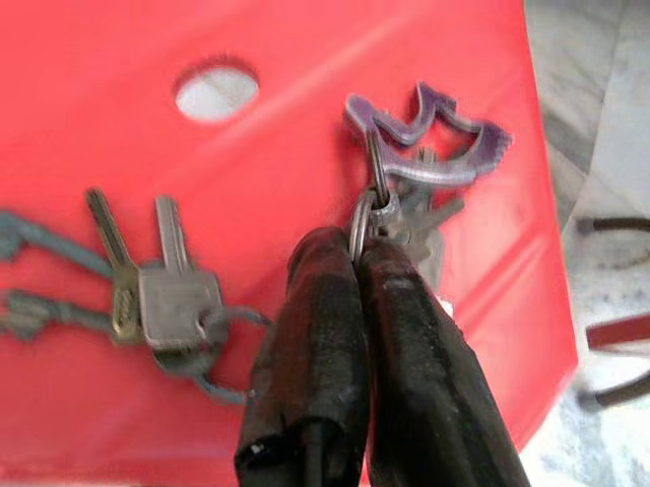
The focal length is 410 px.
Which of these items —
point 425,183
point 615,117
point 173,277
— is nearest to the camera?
point 173,277

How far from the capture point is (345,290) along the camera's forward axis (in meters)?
0.06

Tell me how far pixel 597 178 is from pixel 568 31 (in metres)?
0.32

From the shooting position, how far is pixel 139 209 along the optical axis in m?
0.12

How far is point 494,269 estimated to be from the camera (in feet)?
0.45

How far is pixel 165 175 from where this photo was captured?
122 millimetres

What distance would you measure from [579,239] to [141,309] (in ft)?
2.36

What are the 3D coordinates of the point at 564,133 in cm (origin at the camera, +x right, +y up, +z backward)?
(42.4, 19.1, -71.6)

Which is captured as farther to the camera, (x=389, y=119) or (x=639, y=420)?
(x=639, y=420)

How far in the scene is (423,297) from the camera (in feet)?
0.22

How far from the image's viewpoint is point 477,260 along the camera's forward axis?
13.6cm

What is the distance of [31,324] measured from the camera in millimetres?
94

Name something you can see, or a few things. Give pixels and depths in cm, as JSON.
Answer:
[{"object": "keys", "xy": [405, 218], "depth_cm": 12.4}, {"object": "purple cut-out tag", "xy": [427, 137], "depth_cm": 13.2}]

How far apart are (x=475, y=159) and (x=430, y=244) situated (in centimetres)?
3.1

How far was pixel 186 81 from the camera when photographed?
11.1cm

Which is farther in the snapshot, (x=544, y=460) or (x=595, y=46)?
(x=595, y=46)

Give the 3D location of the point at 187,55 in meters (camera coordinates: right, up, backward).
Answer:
(-0.045, 0.062, -0.135)

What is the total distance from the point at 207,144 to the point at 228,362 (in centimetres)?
6.6
